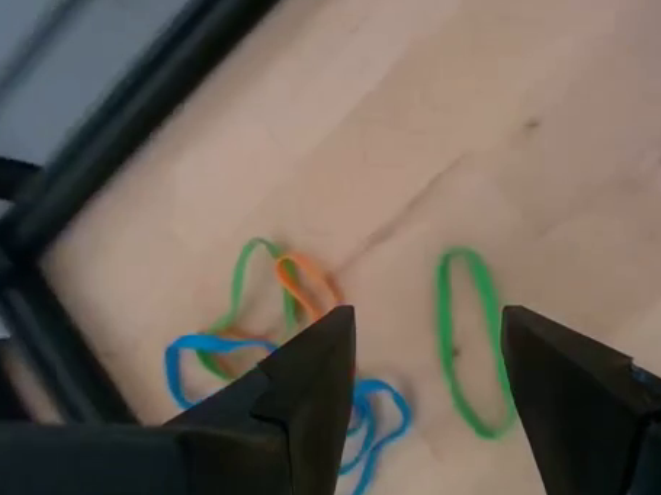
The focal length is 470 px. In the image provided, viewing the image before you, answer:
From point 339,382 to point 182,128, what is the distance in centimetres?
18.6

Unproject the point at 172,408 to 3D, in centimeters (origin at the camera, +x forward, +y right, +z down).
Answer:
(23.6, -7.6, 7.8)

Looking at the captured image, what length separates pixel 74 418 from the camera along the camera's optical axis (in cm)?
23.8

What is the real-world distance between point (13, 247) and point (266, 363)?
231mm

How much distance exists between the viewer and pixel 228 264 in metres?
0.225

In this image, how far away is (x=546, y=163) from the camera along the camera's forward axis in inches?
6.86

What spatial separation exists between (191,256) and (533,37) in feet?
0.586

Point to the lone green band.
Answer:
[467,356]

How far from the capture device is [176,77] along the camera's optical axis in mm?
228

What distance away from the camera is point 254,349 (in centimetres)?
22.0

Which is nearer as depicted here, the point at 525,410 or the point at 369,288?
the point at 525,410

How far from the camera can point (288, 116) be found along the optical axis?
0.215 m

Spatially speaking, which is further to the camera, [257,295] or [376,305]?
[257,295]

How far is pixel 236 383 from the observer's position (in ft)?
0.230

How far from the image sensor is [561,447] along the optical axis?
7.4cm

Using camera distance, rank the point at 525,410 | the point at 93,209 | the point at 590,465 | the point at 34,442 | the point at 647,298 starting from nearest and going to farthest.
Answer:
the point at 34,442 < the point at 590,465 < the point at 525,410 < the point at 647,298 < the point at 93,209

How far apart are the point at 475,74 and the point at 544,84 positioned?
0.089 feet

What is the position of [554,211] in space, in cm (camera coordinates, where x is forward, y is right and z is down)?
(17.3, 8.6, -1.4)
